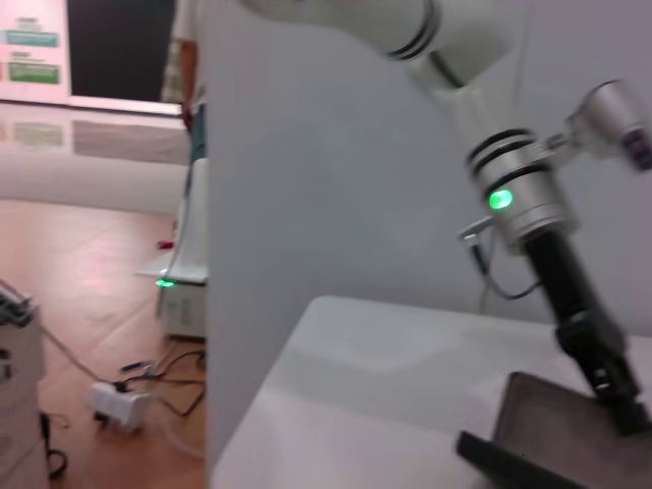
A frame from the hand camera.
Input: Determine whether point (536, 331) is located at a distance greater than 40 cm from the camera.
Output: Yes.
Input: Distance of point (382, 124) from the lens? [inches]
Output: Roughly 28.5 in.
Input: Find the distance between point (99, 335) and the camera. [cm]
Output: Roughly 205.2 cm.
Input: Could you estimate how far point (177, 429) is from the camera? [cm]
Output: Roughly 156.1 cm.
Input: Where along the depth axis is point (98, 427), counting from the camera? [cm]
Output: Roughly 153.9 cm.
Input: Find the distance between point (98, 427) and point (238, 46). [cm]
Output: Roughly 115.7 cm.
